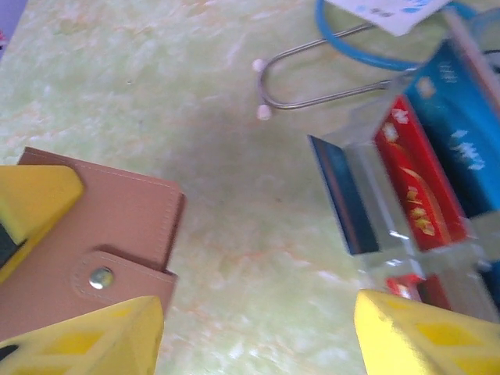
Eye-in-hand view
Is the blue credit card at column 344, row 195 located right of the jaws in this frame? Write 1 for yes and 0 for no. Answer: 1
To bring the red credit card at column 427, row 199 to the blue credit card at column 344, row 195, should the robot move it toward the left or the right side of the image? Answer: left
